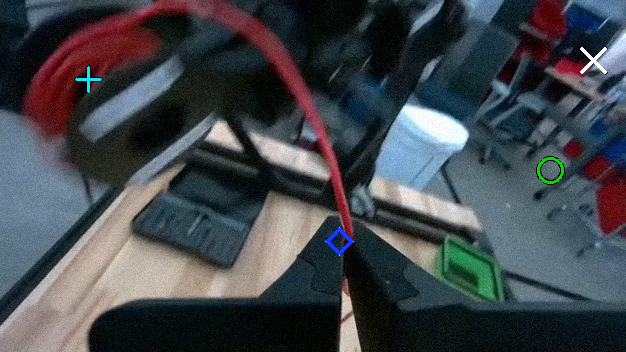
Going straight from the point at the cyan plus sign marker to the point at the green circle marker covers 4.51 m.
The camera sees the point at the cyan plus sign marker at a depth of 0.11 m.
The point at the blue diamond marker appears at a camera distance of 0.09 m.
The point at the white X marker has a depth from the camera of 3.53 m.
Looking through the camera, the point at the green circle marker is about 3.64 m away.
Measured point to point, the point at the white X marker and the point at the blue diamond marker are 4.83 m apart.
